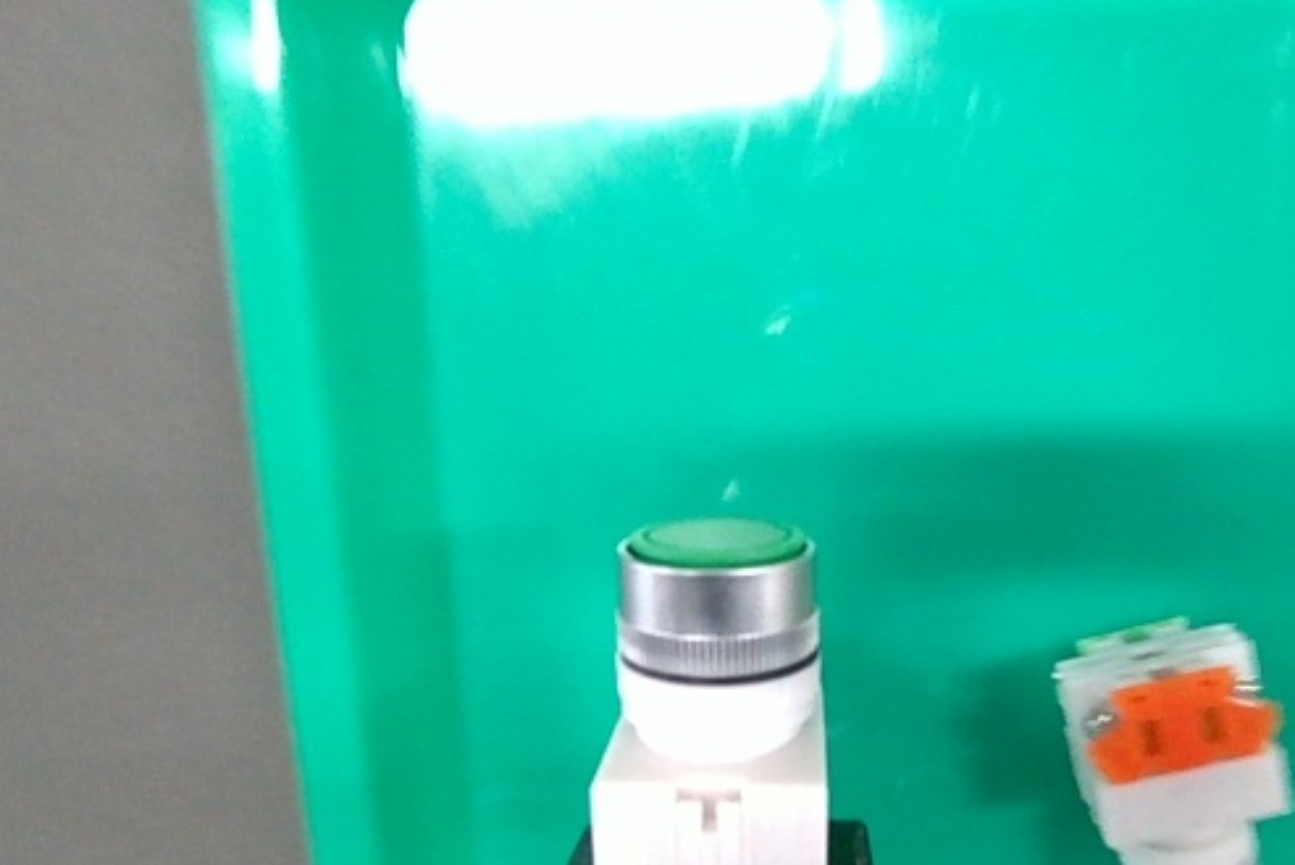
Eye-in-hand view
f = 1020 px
Q: Quick check: width of the orange marking at (1183, 721)? Report lengths in cm. A rough figure will do. Return JSON.
A: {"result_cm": 2}
Q: What would the orange marking at (1183, 721) measure tip to tip? Report lengths in cm. A rough figure will do. Return JSON.
A: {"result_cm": 3}
Q: Need depth of the orange marking at (1183, 721) from the camera. Report lengths in cm. A rough figure will do. Return JSON.
A: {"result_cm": 20}
